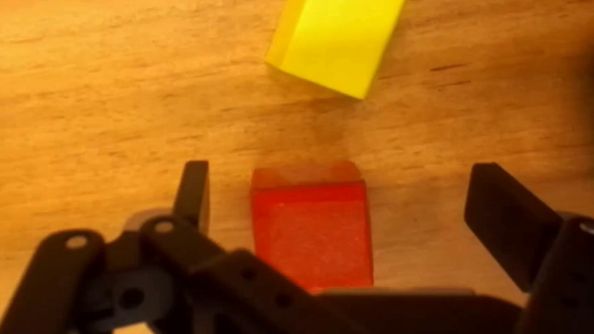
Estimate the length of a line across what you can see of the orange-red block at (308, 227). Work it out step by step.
True size ≈ 3.6 cm
Edges: (254, 232), (369, 222)
Size in the image = √((369 − 254)² + (232 − 222)²) = 115 px
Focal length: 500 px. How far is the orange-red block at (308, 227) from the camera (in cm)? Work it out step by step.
Depth = focal length × true size ÷ size in the image = 500 × 3.6 ÷ 115 = 15.7 cm
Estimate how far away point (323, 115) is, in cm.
18.1
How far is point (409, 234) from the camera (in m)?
0.186
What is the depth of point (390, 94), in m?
0.178
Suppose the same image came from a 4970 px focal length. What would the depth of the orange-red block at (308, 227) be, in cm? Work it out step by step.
Depth = focal length × true size ÷ size in the image = 4970 × 3.6 ÷ 115 = 155.6 cm
